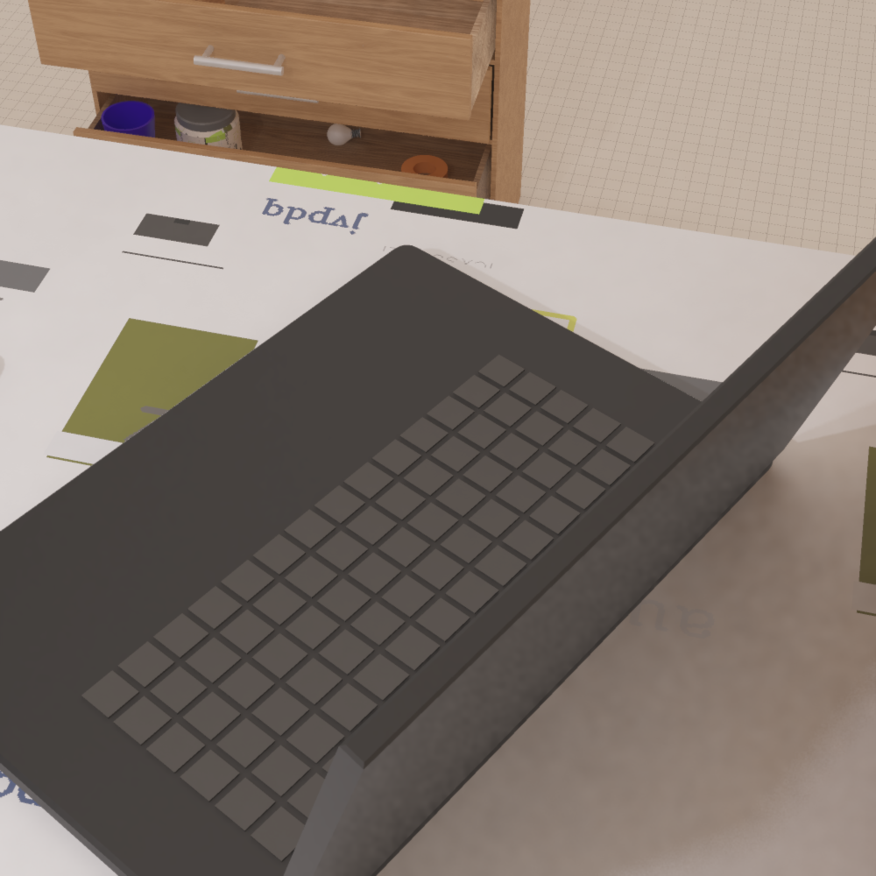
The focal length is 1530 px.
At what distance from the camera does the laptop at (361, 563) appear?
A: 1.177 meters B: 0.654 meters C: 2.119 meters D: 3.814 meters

B

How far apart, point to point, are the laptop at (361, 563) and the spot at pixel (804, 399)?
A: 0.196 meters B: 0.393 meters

A

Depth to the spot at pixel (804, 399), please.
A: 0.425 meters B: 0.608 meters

B

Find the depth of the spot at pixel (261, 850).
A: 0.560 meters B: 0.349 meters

A

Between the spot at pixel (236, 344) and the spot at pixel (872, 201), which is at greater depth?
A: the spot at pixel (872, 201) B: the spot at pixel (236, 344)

A

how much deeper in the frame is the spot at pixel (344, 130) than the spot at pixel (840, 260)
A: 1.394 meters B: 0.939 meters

A

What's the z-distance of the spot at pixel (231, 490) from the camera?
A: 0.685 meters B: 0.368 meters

A

